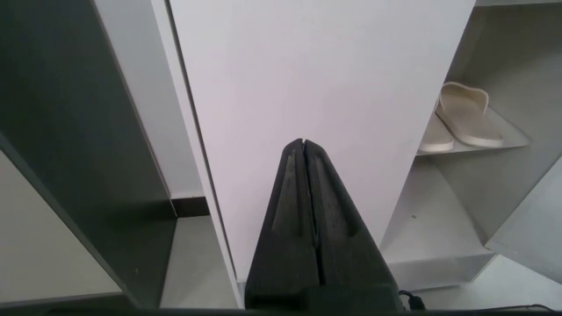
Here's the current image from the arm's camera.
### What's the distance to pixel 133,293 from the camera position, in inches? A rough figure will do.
roughly 20 inches

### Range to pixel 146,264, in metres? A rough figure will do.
roughly 0.56 metres

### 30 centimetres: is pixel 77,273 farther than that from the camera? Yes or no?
yes

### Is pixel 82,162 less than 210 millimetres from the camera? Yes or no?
no

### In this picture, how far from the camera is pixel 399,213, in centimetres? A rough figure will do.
roughly 60 centimetres

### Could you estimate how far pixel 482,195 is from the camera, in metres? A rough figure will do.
roughly 0.55 metres

